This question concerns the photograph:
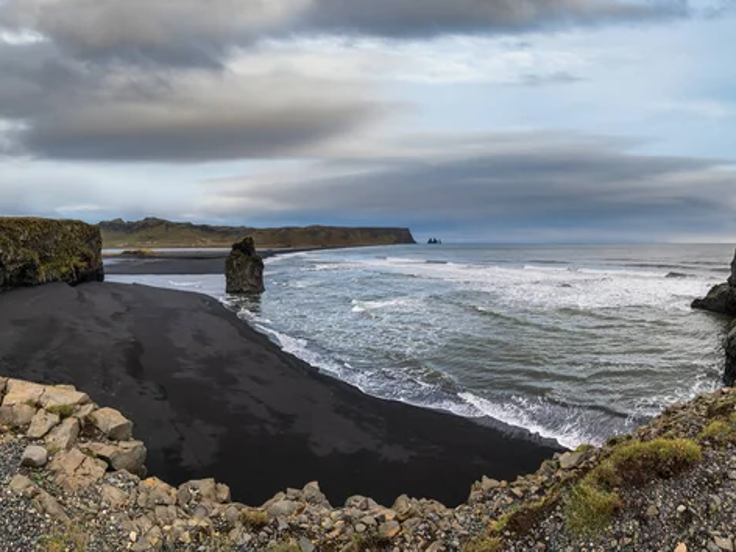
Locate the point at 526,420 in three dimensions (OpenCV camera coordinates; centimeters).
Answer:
(487, 445, 1499)

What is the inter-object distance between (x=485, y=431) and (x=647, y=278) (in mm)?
65926

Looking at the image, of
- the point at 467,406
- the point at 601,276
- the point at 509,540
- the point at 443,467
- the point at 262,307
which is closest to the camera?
the point at 509,540

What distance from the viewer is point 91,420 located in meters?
9.30

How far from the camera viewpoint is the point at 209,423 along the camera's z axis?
14.2 m

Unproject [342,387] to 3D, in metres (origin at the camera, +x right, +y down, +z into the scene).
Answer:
(-0.96, 4.14, 17.89)

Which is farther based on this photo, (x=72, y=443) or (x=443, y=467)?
(x=443, y=467)

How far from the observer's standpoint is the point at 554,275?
75.0 m

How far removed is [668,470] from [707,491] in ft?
1.57

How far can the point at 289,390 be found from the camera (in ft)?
56.5

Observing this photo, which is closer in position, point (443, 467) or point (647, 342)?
point (443, 467)

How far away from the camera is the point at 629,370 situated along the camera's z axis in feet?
65.9

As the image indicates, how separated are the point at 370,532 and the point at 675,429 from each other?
5.13 m

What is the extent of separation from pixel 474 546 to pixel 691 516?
2698 millimetres

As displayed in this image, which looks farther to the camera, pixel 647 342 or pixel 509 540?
pixel 647 342

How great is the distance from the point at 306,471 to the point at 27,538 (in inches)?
254

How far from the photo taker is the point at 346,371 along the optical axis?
789 inches

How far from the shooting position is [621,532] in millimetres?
6097

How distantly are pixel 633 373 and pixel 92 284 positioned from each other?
3909 cm

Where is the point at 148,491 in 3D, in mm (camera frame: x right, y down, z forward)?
(-3519, 3472, 7688)

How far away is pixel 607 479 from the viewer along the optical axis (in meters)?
6.78

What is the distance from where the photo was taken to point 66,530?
6.64 m

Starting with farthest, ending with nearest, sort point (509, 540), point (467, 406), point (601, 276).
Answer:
1. point (601, 276)
2. point (467, 406)
3. point (509, 540)
